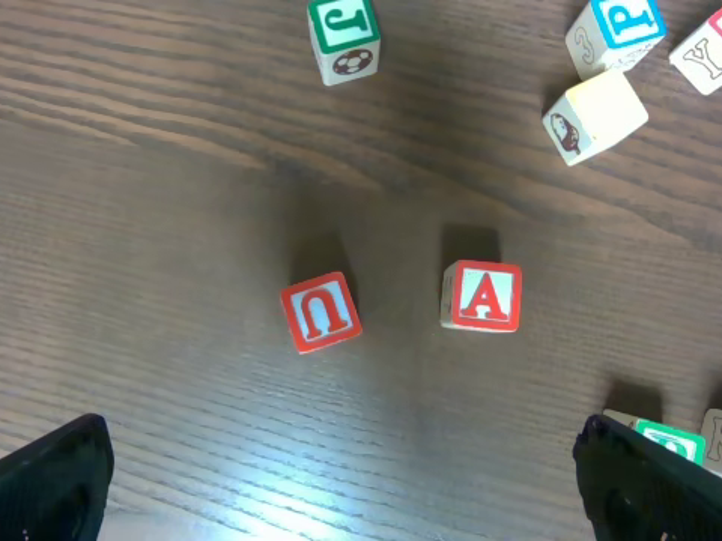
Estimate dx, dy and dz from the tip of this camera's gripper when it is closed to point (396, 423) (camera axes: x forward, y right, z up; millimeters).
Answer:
(146, 22, -41)

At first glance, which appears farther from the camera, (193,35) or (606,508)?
(193,35)

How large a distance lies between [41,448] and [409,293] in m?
0.191

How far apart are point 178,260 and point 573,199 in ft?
0.682

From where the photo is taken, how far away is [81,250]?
24.8 cm

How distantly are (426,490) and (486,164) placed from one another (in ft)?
0.549

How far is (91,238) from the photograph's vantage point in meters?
0.249

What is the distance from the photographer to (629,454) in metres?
0.080

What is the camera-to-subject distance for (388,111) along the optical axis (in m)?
0.262

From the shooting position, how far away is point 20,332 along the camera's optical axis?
24.1 cm

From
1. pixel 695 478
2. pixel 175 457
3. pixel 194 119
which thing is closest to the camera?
pixel 695 478

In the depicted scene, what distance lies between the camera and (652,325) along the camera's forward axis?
0.251 m

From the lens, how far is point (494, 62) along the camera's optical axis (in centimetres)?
26.8

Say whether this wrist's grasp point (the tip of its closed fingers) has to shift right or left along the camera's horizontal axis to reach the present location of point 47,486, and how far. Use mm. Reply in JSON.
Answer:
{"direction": "left", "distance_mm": 45}

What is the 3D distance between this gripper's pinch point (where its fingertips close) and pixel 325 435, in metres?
0.152

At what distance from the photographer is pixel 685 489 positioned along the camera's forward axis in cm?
6.7

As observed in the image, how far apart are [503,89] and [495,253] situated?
0.090 metres

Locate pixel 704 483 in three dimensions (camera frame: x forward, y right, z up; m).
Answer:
(0.067, 0.046, -0.029)

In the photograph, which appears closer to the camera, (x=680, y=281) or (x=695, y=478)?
(x=695, y=478)

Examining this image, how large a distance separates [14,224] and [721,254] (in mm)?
369

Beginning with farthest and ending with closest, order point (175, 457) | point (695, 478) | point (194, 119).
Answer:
point (194, 119) → point (175, 457) → point (695, 478)

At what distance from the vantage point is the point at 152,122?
0.847 ft

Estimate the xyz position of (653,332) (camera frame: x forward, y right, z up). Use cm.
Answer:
(25.0, 14.6, -3.1)

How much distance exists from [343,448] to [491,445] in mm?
72

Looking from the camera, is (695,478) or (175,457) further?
(175,457)

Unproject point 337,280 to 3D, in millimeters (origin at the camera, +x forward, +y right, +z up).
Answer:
(218, -11, -4)

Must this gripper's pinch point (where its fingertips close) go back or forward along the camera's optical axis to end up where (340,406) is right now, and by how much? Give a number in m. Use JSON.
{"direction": "forward", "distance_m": 0.146}
